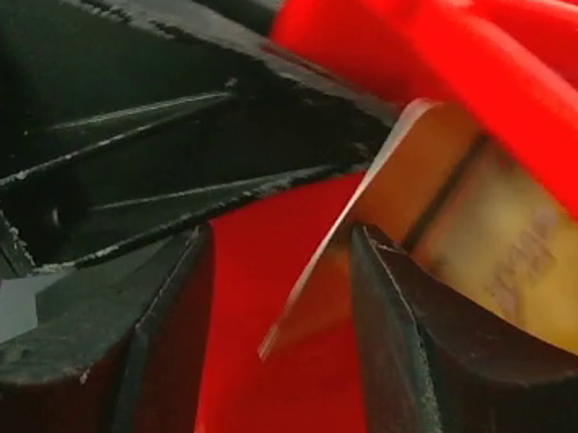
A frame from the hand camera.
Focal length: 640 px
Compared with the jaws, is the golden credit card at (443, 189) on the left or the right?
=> right
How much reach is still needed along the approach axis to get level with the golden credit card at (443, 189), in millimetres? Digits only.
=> 5
